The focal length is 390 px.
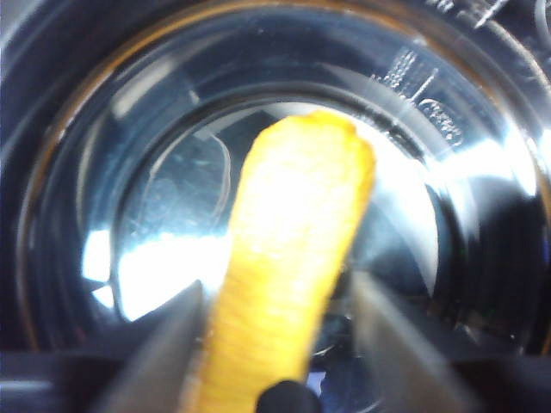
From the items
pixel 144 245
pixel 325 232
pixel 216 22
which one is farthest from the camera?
pixel 144 245

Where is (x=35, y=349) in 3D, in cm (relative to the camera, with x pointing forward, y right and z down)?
(12.5, -7.9, 4.6)

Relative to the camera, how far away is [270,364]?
9.8cm

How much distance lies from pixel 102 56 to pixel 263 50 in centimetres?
5.2

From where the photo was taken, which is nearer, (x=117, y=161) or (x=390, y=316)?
(x=390, y=316)

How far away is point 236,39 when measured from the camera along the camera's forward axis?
0.430 feet

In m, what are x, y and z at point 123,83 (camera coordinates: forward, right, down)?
(0.129, -0.053, -0.041)

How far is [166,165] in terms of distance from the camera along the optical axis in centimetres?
14.7

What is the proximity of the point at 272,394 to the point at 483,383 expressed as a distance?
4.6 cm

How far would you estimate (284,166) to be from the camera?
0.103 meters

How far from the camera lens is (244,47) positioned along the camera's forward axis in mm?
134

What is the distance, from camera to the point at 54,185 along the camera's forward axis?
0.427ft

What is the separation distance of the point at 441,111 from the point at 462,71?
0.014 meters

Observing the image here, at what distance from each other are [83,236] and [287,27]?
0.334 ft

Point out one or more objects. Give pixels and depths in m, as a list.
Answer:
- yellow corn (293, 259): 0.101 m
- shiny pot (482, 172): 0.134 m

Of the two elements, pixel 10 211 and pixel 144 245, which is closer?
pixel 10 211

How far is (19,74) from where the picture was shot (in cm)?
10.6

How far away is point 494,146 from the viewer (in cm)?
13.0
